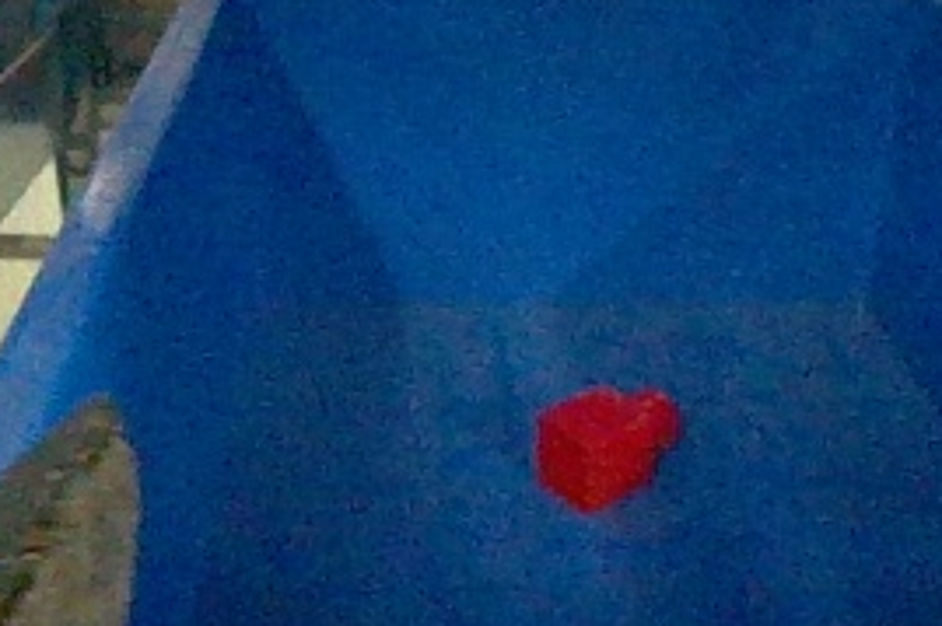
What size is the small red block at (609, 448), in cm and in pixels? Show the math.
Real span ≈ 4.8 cm
Edge pixels: (609, 386), (609, 505)
Span in the image = 505 - 386 = 119 px
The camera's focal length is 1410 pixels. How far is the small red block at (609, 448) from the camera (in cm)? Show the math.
Distance from the camera = focal length * real span / span in the image = 1410 * 4.8 / 119 = 56.9 cm
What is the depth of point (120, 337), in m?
0.378
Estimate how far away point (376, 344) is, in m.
0.665
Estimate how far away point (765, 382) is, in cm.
65.0
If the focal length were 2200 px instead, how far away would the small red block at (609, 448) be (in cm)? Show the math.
Distance from the camera = focal length * real span / span in the image = 2200 * 4.8 / 119 = 88.7 cm
